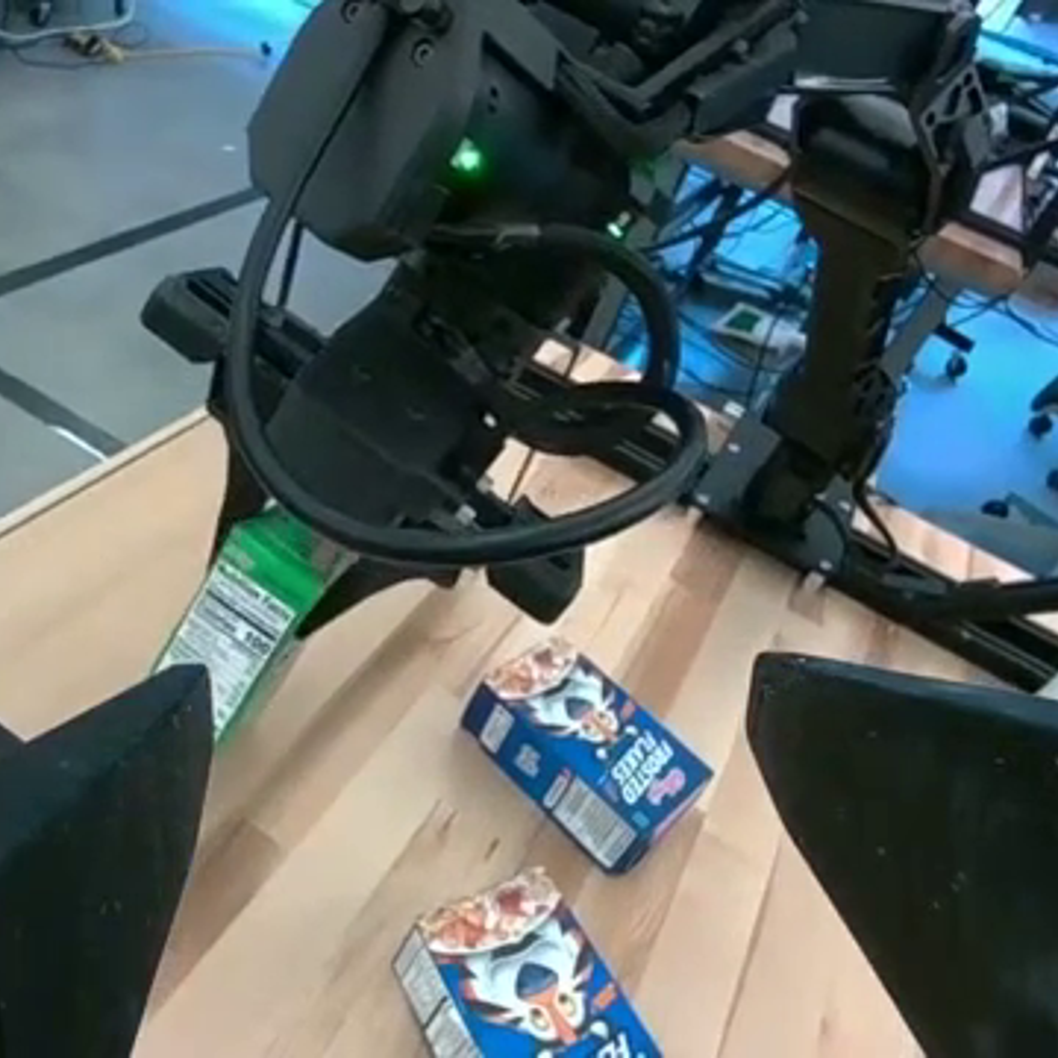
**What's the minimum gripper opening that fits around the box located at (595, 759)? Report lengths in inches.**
3.2

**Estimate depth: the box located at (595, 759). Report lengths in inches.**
20.1

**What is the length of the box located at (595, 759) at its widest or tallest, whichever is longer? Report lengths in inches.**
4.8

